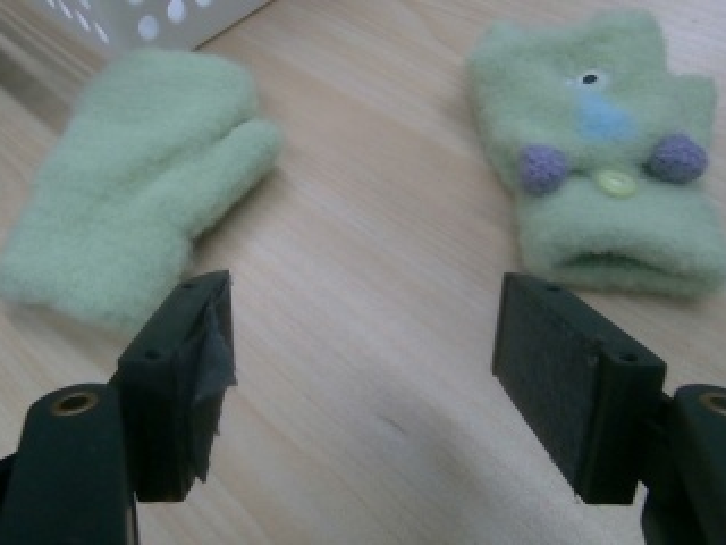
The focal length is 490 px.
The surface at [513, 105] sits 17cm from the camera.
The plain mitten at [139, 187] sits 15cm from the camera.
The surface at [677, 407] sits 7cm from the camera.
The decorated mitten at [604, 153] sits 16cm from the camera.
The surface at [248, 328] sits 15cm from the camera.
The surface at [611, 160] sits 16cm from the camera.
